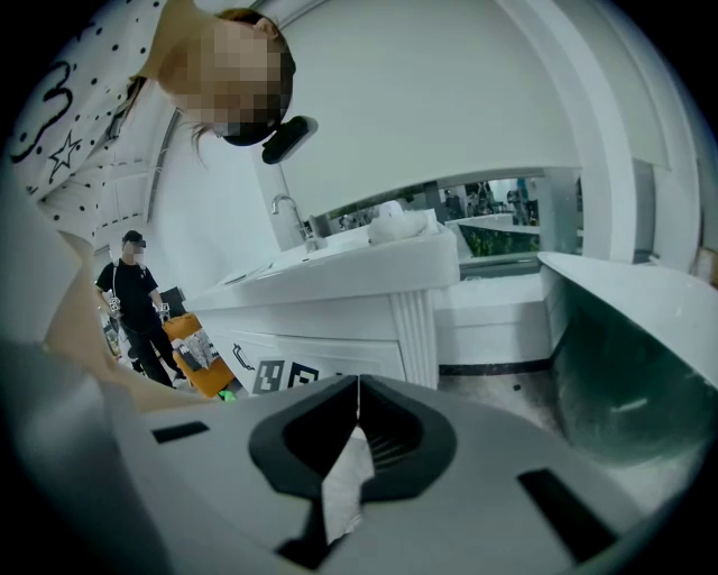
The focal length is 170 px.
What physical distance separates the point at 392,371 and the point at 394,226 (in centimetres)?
26.7

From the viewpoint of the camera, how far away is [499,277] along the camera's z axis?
77.5 cm

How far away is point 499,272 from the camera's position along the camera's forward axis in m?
0.79

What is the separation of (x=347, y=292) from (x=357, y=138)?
2.852 ft

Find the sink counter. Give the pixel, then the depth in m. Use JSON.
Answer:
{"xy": [349, 271], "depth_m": 0.172}

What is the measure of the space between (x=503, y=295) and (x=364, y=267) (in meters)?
0.79

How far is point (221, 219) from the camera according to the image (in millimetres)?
1007

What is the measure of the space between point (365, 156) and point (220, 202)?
1066mm

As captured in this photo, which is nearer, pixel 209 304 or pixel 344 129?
pixel 209 304

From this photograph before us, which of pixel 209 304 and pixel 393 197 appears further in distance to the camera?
pixel 393 197

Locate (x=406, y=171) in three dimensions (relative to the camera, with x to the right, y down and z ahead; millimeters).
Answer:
(212, -521, 670)

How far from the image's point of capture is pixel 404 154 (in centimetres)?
63.8

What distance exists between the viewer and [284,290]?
22.2 cm

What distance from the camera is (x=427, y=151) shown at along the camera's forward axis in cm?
59.7

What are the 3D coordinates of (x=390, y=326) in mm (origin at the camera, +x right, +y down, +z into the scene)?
(42, 55, 221)

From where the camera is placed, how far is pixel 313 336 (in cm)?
29.2

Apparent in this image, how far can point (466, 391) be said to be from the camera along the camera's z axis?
67.5 centimetres

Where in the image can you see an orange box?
(209,377)

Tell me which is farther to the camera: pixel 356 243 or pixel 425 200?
pixel 425 200
